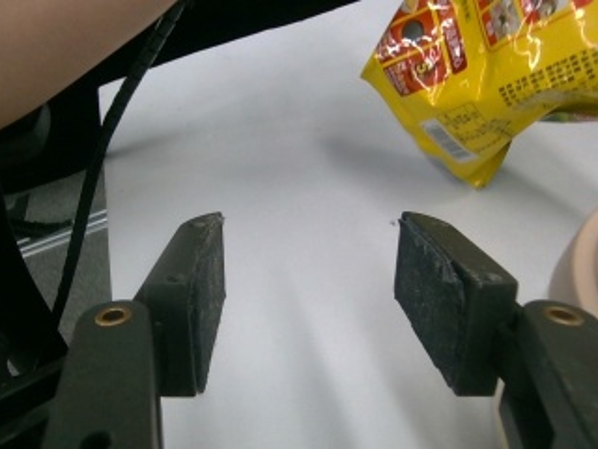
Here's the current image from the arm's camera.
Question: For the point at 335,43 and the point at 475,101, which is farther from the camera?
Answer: The point at 335,43.

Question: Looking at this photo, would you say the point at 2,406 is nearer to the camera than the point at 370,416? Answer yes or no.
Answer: Yes.

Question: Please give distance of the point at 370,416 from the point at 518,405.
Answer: 0.112 meters.

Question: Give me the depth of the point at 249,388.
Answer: 0.182 meters.

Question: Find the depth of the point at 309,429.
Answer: 0.167 meters.

